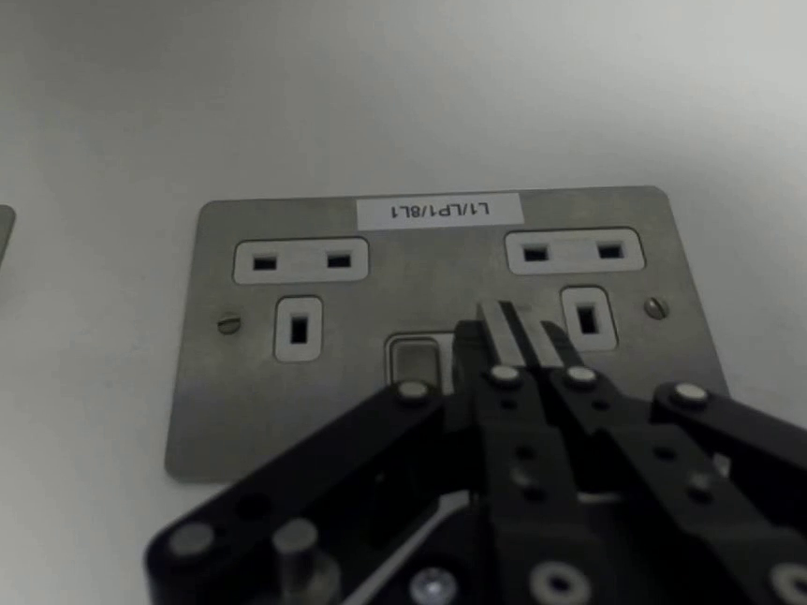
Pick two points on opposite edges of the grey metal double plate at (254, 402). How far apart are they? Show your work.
True span ≈ 14.9 cm
Edge pixels: (182, 348), (684, 258)
Span in pixels = √((684 - 182)² + (348 - 258)²) = 510 px
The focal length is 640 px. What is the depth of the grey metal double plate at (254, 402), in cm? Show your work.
Depth = focal length × true span / span in pixels = 640 × 14.9 / 510 = 18.7 cm
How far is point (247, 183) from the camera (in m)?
0.209
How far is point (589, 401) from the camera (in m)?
0.119
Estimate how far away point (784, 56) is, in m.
0.232
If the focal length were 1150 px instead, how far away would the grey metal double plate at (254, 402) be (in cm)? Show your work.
Depth = focal length × true span / span in pixels = 1150 × 14.9 / 510 = 33.6 cm
